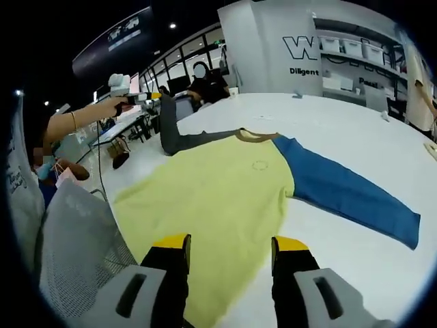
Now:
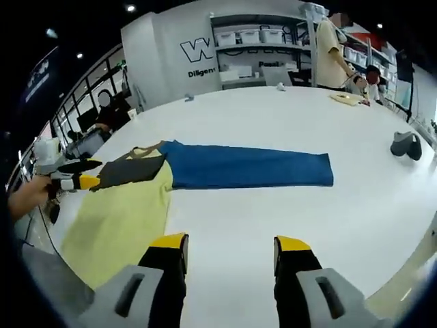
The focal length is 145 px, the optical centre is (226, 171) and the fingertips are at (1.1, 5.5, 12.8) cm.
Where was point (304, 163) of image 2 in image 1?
[404, 218]
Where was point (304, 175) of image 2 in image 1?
[401, 231]
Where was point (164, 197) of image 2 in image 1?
[284, 204]
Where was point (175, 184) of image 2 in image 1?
[296, 192]
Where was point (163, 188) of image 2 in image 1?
[284, 192]
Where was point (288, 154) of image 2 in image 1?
[396, 202]
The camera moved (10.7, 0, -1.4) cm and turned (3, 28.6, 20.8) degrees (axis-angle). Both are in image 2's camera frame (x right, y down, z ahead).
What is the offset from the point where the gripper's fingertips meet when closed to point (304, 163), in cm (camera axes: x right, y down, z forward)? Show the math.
Same point in image 1: (404, 218)
Lens distortion: too large to triangulate
Depth by eye ≈ 25.9 cm
Right of the camera ≈ 15.7 cm
Down from the camera ≈ -1.6 cm
Offset = (right, down, depth) - fingertips = (15.7, -1.6, 25.9) - (1.1, 5.5, 12.8) = (14.6, -7.1, 13.1) cm
Would the fingertips close on that exact spot? no
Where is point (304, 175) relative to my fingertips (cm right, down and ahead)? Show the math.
Same point in image 1: (401, 231)
Lens distortion: too large to triangulate
Depth by eye ≈ 23.5 cm
Right of the camera ≈ 14.2 cm
Down from the camera ≈ 0.8 cm
Offset = (right, down, depth) - fingertips = (14.2, 0.8, 23.5) - (1.1, 5.5, 12.8) = (13.1, -4.7, 10.7) cm
Would the fingertips close on that exact spot? no
